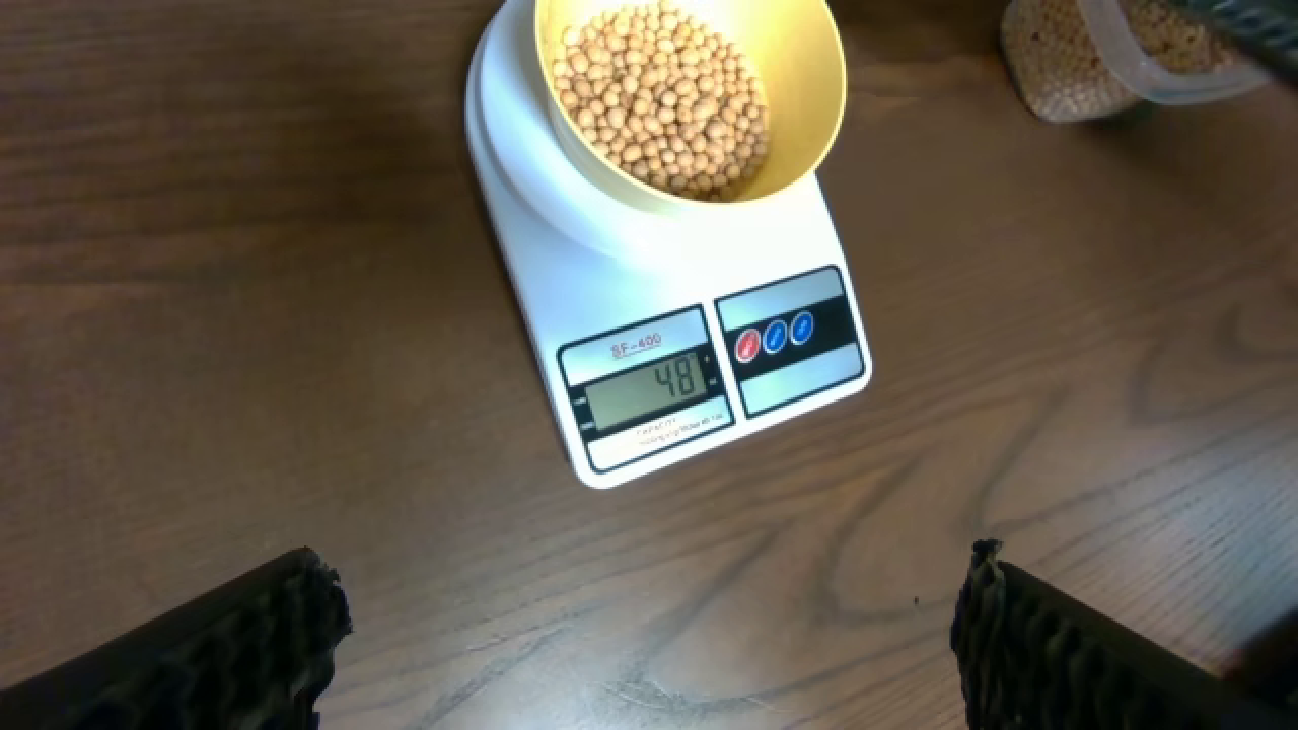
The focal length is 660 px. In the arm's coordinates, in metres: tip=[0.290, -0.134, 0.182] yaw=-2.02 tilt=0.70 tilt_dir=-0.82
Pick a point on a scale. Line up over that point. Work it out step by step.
Scale: at (692, 313)
Going straight down, the gripper lands at: (516, 526)
Gap right in the picture ≈ 0.068 m
Gap up in the picture ≈ 0.092 m
Picture right, in the arm's axes = (cos(yaw), sin(yaw)) = (cos(-2.02), sin(-2.02)) = (-0.434, -0.901)
Picture up, in the arm's axes = (-sin(yaw), cos(yaw)) = (0.901, -0.434)
Move = gap right * picture right + gap up * picture up = 0.068 * (-0.434, -0.901) + 0.092 * (0.901, -0.434) = (0.053, -0.101) m
New position = tip + move = (0.290, -0.134) + (0.053, -0.101) = (0.343, -0.235) m
Distance to move = sqrt(0.053^2 + (-0.101)^2) = 0.114 m
Lined up to begin with (within 0.02 m)? 0.114 >= 0.02, so no
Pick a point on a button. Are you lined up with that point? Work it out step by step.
Button: at (804, 323)
Going straight down, the gripper lands at: (516, 526)
Gap right in the picture ≈ 0.123 m
Gap up in the picture ≈ 0.093 m
Picture right, in the arm's axes = (cos(yaw), sin(yaw)) = (cos(-2.02), sin(-2.02)) = (-0.434, -0.901)
Picture up, in the arm's axes = (-sin(yaw), cos(yaw)) = (0.901, -0.434)
Move = gap right * picture right + gap up * picture up = 0.123 * (-0.434, -0.901) + 0.093 * (0.901, -0.434) = (0.030, -0.151) m
New position = tip + move = (0.290, -0.134) + (0.030, -0.151) = (0.320, -0.285) m
Distance to move = sqrt(0.030^2 + (-0.151)^2) = 0.154 m
Lined up (within 0.02 m)? 0.154 >= 0.02, so no
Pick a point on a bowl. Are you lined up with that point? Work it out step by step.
Bowl: at (804, 98)
Going straight down, the gripper lands at: (516, 526)
Gap right in the picture ≈ 0.099 m
Gap up in the picture ≈ 0.173 m
Picture right, in the arm's axes = (cos(yaw), sin(yaw)) = (cos(-2.02), sin(-2.02)) = (-0.434, -0.901)
Picture up, in the arm's axes = (-sin(yaw), cos(yaw)) = (0.901, -0.434)
Move = gap right * picture right + gap up * picture up = 0.099 * (-0.434, -0.901) + 0.173 * (0.901, -0.434) = (0.113, -0.164) m
New position = tip + move = (0.290, -0.134) + (0.113, -0.164) = (0.403, -0.298) m
Distance to move = sqrt(0.113^2 + (-0.164)^2) = 0.199 m
Lined up (within 0.02 m)? 0.199 >= 0.02, so no
